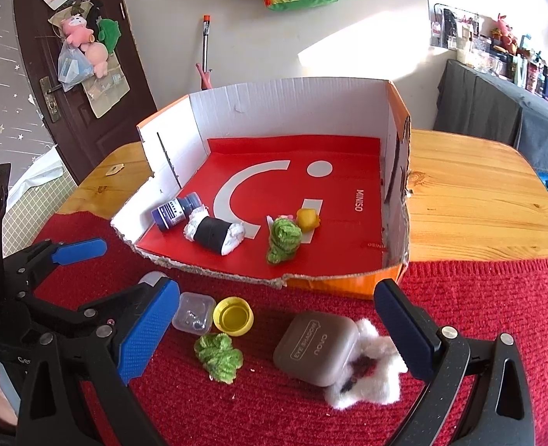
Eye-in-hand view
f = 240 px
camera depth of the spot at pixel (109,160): 50.9 cm
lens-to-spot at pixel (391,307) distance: 8.8 cm
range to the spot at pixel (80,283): 23.0 cm
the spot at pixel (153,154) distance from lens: 26.9 cm
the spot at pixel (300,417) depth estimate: 12.1 cm
